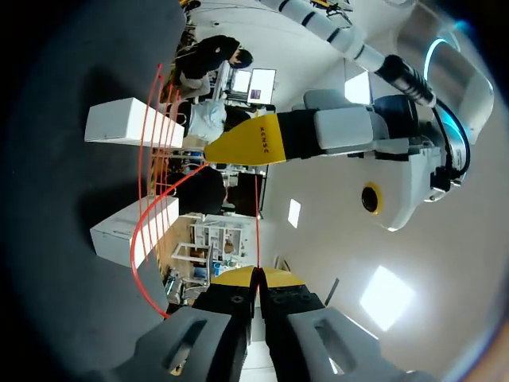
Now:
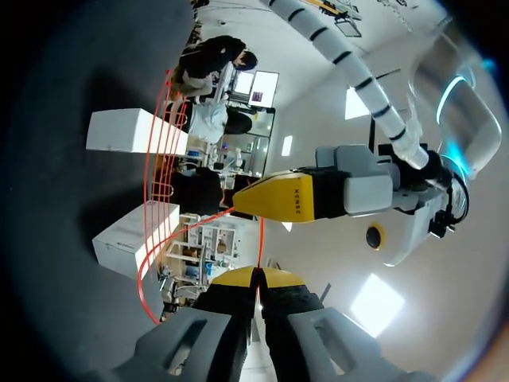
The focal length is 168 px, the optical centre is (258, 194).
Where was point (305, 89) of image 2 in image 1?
[304, 85]
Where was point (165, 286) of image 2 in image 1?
[172, 287]
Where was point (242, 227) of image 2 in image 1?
[249, 226]
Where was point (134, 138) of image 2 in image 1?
[128, 124]
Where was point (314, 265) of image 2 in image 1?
[322, 260]
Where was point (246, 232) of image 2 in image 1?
[253, 231]
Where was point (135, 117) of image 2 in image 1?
[128, 106]
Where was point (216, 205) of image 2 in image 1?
[220, 203]
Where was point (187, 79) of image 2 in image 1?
[184, 80]
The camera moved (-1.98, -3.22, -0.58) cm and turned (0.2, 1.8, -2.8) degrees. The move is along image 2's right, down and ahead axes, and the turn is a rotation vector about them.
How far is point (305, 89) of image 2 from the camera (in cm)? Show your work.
In image 1: (304, 85)
Lens distortion: too large to triangulate
Depth: about 368.1 cm
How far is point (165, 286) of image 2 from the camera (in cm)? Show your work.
In image 1: (172, 287)
Lens distortion: too large to triangulate
Depth: about 205.0 cm
